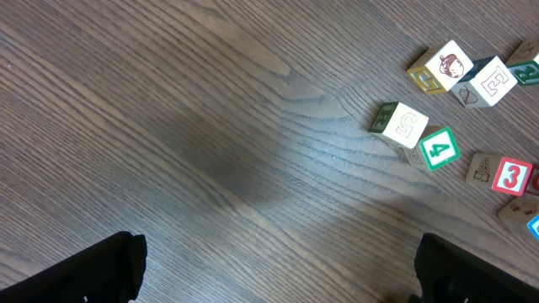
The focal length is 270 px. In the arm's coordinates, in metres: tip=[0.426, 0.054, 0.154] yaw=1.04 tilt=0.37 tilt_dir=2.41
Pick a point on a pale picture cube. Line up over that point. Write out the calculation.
Pale picture cube: pixel (399, 124)
Going straight down, the gripper lands at: (255, 173)
Error right in the image ~ 0.118 m
Error up in the image ~ 0.045 m
Image right, in the arm's axes = (cos(yaw), sin(yaw)) = (cos(1.04), sin(1.04)) = (0.506, 0.862)
Image up, in the arm's axes = (-sin(yaw), cos(yaw)) = (-0.862, 0.506)
Move = error right * image right + error up * image up = 0.118 * (0.506, 0.862) + 0.045 * (-0.862, 0.506) = (0.021, 0.124) m
New position = tip + move = (0.426, 0.054) + (0.021, 0.124) = (0.447, 0.178) m
Distance to move = sqrt(0.021**2 + 0.124**2) = 0.126 m
Lined up already (within 0.02 m)? 0.126 >= 0.02, so no
